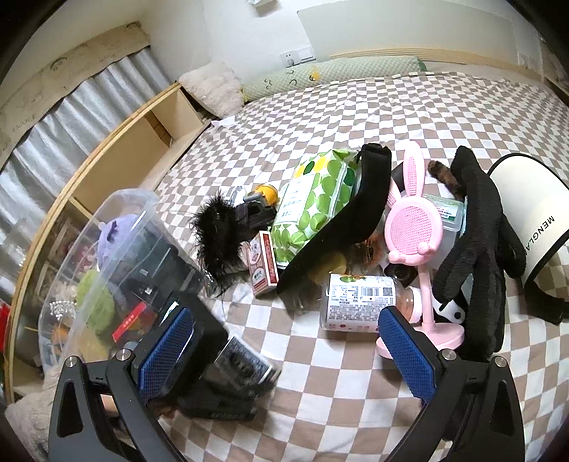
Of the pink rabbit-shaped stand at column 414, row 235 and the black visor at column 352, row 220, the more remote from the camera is the black visor.
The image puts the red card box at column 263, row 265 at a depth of 13 in.
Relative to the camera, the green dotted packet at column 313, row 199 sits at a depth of 10 in.
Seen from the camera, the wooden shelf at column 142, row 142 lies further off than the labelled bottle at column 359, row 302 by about 25 in.
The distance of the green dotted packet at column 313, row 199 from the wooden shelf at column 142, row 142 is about 42 in.
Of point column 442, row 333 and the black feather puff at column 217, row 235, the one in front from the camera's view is point column 442, row 333.
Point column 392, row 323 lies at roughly 4 in from the camera.
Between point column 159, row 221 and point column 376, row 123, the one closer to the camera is point column 159, row 221.
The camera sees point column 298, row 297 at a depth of 12 in.
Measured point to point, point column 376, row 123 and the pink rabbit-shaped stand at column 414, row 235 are 17 in apart.
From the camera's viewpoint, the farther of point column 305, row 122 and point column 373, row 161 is point column 305, row 122.
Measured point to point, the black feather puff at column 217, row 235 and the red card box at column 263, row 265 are 4 in apart.
